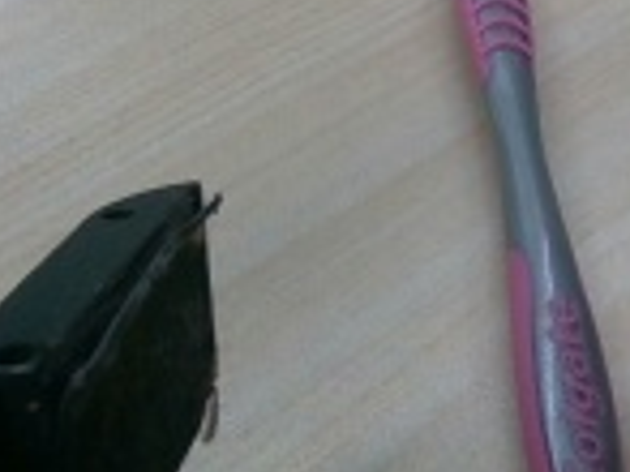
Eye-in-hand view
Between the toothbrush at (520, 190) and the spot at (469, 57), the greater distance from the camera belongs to the spot at (469, 57).
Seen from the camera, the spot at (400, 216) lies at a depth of fifteen centimetres.
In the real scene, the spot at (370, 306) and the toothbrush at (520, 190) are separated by three centimetres, point to point.
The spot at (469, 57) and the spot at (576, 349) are six centimetres apart.
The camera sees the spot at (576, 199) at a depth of fifteen centimetres.
